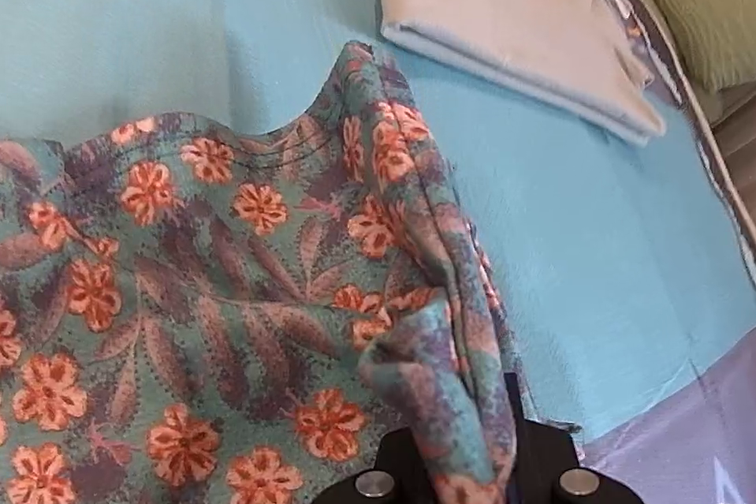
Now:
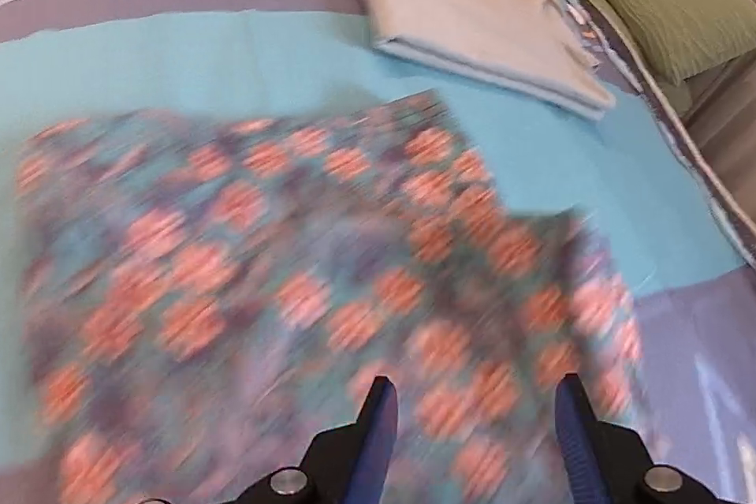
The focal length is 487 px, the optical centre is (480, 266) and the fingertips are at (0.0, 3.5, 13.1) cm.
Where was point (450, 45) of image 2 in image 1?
[477, 40]
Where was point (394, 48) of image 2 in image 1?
[406, 38]
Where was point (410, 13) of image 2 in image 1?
out of view
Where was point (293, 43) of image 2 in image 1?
[271, 21]
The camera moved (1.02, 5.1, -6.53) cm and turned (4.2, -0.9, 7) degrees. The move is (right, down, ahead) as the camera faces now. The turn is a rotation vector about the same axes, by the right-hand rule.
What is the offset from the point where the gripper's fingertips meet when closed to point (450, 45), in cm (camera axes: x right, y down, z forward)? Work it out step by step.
Match in image 1: (477, 40)
Lens distortion: too large to triangulate
Estimated depth ≈ 30.2 cm
Right of the camera ≈ -2.0 cm
Down from the camera ≈ -14.8 cm
Offset = (right, down, depth) - fingertips = (-2.0, -14.8, 30.2) - (0.0, 3.5, 13.1) = (-2.0, -18.3, 17.1) cm
Between the fingers? no
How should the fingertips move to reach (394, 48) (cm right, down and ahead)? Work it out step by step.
Match in image 1: (406, 38)
Lens distortion: too large to triangulate
Estimated depth ≈ 28.4 cm
Right of the camera ≈ -5.5 cm
Down from the camera ≈ -13.8 cm
Offset = (right, down, depth) - fingertips = (-5.5, -13.8, 28.4) - (0.0, 3.5, 13.1) = (-5.5, -17.3, 15.3) cm
Between the fingers? no
